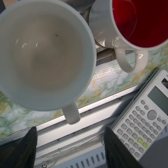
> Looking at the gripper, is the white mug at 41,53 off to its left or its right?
left
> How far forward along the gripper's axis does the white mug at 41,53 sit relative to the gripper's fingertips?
roughly 105mm
